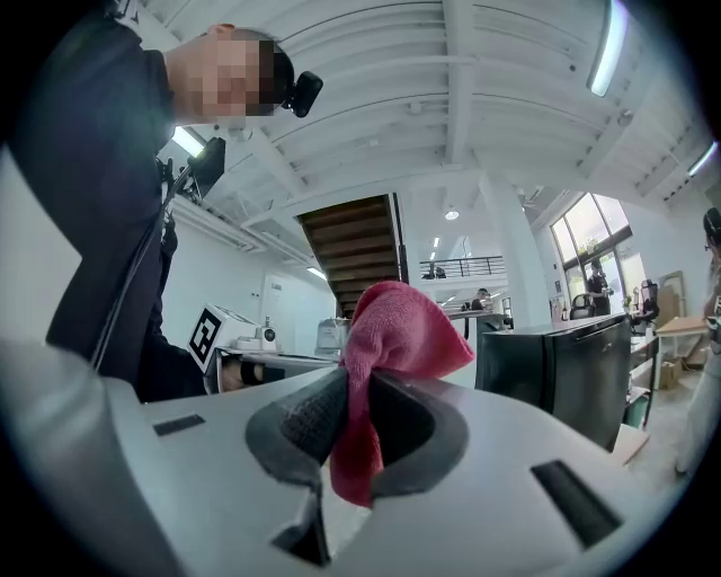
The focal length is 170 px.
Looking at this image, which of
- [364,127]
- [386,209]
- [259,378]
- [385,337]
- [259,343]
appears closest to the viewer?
[385,337]

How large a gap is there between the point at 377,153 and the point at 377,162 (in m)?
0.099

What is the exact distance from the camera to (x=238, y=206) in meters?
2.052

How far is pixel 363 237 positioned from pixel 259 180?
62.66 inches

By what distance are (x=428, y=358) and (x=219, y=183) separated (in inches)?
105.37

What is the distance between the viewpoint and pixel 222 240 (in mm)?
2214

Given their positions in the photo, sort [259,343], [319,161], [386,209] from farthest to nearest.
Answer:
[386,209]
[319,161]
[259,343]

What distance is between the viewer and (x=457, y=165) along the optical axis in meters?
1.324

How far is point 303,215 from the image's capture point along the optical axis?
2.300m

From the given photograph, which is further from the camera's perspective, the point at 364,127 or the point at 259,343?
the point at 364,127

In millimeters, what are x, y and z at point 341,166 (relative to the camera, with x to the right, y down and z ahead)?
(-181, -1323, 1655)

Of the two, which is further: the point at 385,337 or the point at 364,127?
the point at 364,127

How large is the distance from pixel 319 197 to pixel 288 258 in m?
2.153

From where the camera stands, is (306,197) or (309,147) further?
(306,197)

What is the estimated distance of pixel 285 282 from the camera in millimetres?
3796

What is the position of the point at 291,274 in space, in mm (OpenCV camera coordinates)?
(-1639, -279, 3995)

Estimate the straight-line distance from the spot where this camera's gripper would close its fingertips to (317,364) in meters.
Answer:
0.050

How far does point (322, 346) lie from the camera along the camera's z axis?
2393 mm

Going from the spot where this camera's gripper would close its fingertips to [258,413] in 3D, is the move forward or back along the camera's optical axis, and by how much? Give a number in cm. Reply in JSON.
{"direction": "back", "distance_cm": 5.5}

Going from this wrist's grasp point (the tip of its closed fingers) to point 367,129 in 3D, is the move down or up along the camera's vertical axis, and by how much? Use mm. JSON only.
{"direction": "up", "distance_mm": 1493}

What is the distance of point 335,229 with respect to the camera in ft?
7.939

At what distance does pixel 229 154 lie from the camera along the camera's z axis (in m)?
1.245

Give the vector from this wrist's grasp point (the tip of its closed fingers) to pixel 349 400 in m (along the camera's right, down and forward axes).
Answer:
(0.002, 0.017, -0.014)

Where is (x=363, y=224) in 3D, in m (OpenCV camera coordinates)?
(0.069, -0.854, 2.303)

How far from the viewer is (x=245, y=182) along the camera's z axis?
5.418ft

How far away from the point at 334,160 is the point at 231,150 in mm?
1086

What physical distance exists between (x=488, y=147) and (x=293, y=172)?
214.7cm
